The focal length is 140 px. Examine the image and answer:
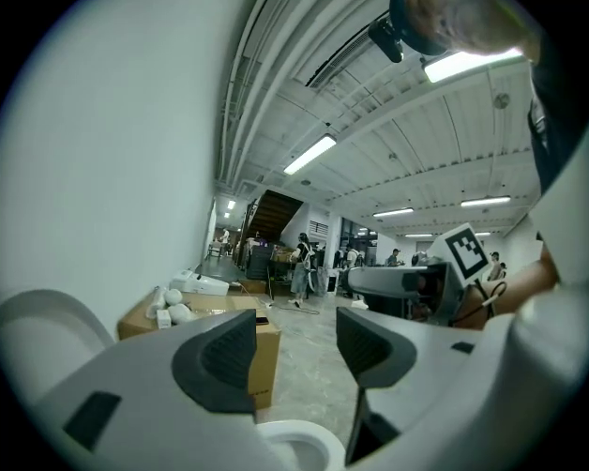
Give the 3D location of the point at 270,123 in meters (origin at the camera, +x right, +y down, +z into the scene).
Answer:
(-0.377, -1.749, 1.856)

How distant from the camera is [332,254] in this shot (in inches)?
176.72

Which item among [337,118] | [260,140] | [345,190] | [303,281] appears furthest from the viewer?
[345,190]

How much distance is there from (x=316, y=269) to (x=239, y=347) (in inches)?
131.45

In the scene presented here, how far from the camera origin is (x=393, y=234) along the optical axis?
16.586ft

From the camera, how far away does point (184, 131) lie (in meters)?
0.72

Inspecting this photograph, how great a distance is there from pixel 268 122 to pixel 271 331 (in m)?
2.57

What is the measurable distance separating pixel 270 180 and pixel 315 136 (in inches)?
74.26

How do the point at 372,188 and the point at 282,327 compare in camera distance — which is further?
the point at 372,188

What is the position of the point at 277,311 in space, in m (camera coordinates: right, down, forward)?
(-0.322, 1.407, 2.392)

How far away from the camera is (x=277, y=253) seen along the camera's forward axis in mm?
3694

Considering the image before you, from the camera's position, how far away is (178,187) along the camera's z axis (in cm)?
100.4

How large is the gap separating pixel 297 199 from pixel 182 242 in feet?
10.72

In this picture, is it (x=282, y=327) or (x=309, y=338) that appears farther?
(x=282, y=327)

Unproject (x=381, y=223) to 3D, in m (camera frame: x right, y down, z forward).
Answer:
(3.425, -0.476, 5.051)

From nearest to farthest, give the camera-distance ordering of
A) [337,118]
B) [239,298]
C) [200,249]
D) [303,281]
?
[239,298] < [337,118] < [303,281] < [200,249]

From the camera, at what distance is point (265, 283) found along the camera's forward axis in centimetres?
341.4

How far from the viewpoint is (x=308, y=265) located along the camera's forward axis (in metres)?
2.99

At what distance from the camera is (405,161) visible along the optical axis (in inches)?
82.86

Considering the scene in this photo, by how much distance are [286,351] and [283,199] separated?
13.149 feet

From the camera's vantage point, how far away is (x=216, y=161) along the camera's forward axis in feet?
8.25

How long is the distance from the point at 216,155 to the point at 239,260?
3529 mm

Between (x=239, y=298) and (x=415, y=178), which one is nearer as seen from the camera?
(x=239, y=298)
